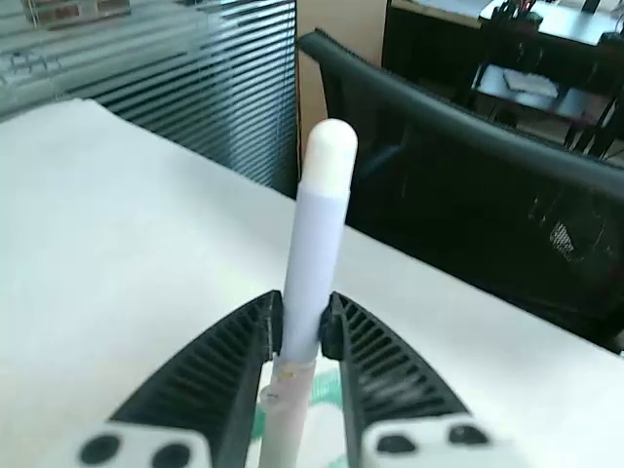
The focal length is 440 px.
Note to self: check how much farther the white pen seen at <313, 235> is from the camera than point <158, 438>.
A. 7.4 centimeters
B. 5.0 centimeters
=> B
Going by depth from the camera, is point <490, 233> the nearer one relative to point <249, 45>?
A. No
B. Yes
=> B
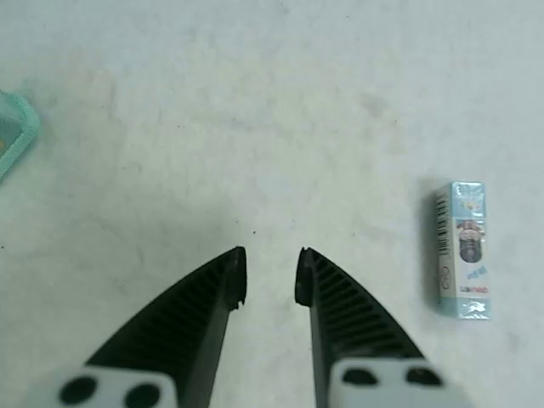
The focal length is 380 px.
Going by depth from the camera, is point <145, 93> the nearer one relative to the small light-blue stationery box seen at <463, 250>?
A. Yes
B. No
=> B
